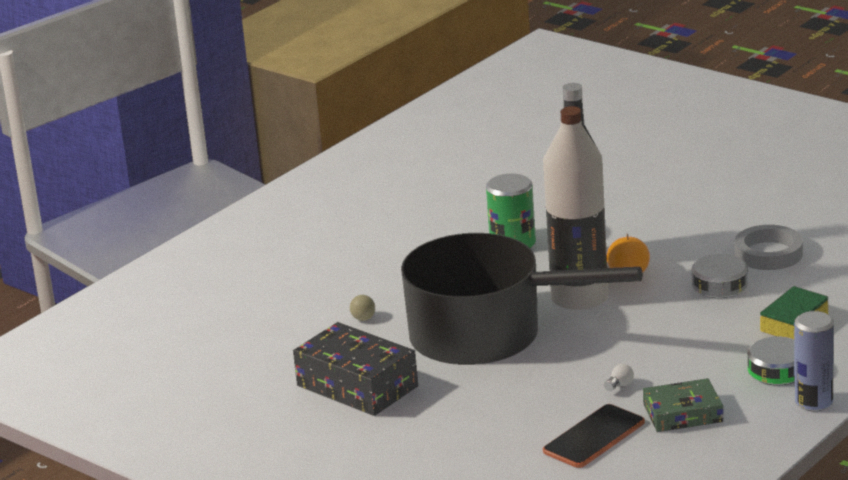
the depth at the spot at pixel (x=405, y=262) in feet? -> 11.5
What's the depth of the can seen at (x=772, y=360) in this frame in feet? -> 10.9
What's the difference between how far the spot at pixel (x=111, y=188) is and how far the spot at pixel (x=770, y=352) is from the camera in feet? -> 4.7
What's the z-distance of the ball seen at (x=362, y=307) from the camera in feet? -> 11.7
